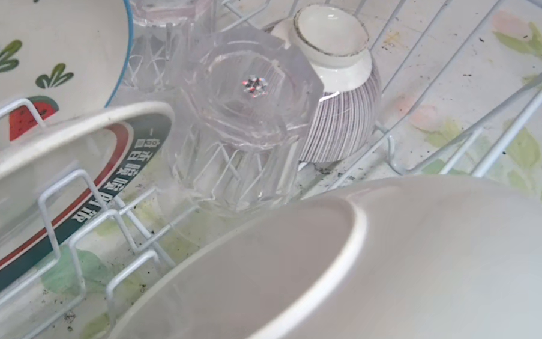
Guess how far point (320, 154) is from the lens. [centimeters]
Looks like 28.9 cm.
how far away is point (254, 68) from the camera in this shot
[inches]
8.0 in, roughly.
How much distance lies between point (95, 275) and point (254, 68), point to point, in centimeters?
roughly 14.9 cm
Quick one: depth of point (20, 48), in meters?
About 0.158 m from the camera.
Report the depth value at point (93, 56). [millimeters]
195 mm.
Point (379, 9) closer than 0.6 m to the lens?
yes
